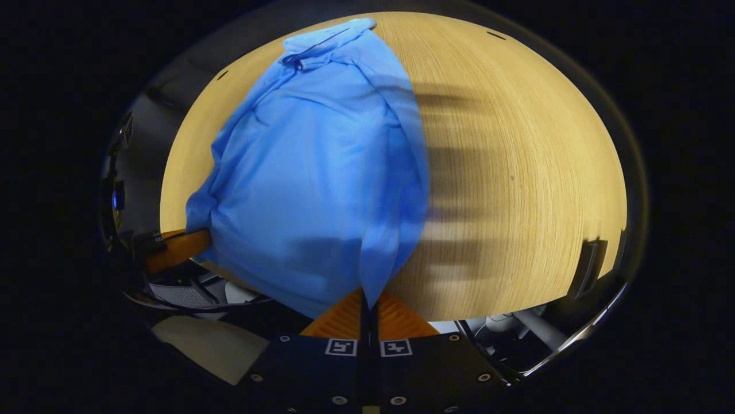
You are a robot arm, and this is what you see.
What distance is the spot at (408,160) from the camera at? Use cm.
About 13.1cm.
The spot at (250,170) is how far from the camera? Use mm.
About 163mm.
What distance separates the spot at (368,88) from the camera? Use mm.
About 139mm.
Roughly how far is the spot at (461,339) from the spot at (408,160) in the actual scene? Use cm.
About 13.6cm.
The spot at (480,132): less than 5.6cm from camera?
No.
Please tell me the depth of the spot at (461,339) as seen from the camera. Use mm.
About 60mm.
